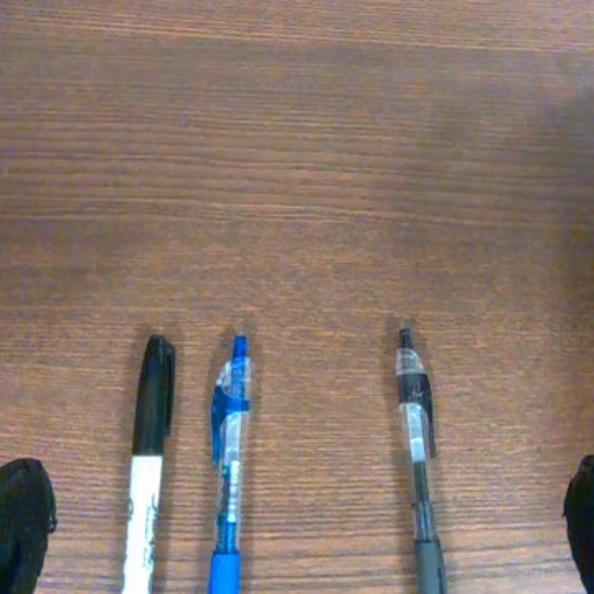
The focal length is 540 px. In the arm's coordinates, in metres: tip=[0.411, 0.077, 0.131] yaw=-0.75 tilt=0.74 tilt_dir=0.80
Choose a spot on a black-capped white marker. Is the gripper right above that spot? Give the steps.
Black-capped white marker: at (146, 462)
Spot straight below the gripper: (309, 468)
Offset right in the picture ~ -0.066 m
Offset up in the picture ~ 0.002 m
Picture right, in the arm's axes = (cos(yaw), sin(yaw)) = (cos(-0.75), sin(-0.75)) = (0.732, -0.682)
Picture up, in the arm's axes = (-sin(yaw), cos(yaw)) = (0.682, 0.732)
Move = offset right * picture right + offset up * picture up = -0.066 * (0.732, -0.682) + 0.002 * (0.682, 0.732) = (-0.047, 0.046) m
Target = tip + move = (0.411, 0.077) + (-0.047, 0.046) = (0.364, 0.123) m
Distance to move = sqrt((-0.047)**2 + 0.046**2) = 0.066 m
Lined up (within 0.02 m)? 0.066 >= 0.02, so no
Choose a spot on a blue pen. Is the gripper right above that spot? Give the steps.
Blue pen: at (228, 471)
Spot straight below the gripper: (309, 468)
Offset right in the picture ~ -0.033 m
Offset up in the picture ~ -0.001 m
Picture right, in the arm's axes = (cos(yaw), sin(yaw)) = (cos(-0.75), sin(-0.75)) = (0.732, -0.682)
Picture up, in the arm's axes = (-sin(yaw), cos(yaw)) = (0.682, 0.732)
Move = offset right * picture right + offset up * picture up = -0.033 * (0.732, -0.682) + (-0.001) * (0.682, 0.732) = (-0.025, 0.022) m
Target = tip + move = (0.411, 0.077) + (-0.025, 0.022) = (0.386, 0.099) m
Distance to move = sqrt((-0.025)**2 + 0.022**2) = 0.033 m
Lined up (within 0.02 m)? 0.033 >= 0.02, so no
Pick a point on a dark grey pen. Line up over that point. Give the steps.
Dark grey pen: at (416, 446)
Spot straight below the gripper: (309, 468)
Offset right in the picture ~ 0.045 m
Offset up in the picture ~ 0.009 m
Picture right, in the arm's axes = (cos(yaw), sin(yaw)) = (cos(-0.75), sin(-0.75)) = (0.732, -0.682)
Picture up, in the arm's axes = (-sin(yaw), cos(yaw)) = (0.682, 0.732)
Move = offset right * picture right + offset up * picture up = 0.045 * (0.732, -0.682) + 0.009 * (0.682, 0.732) = (0.039, -0.024) m
Target = tip + move = (0.411, 0.077) + (0.039, -0.024) = (0.450, 0.053) m
Distance to move = sqrt(0.039**2 + (-0.024)**2) = 0.046 m
Lined up before the move (within 0.02 m)? 0.046 >= 0.02, so no
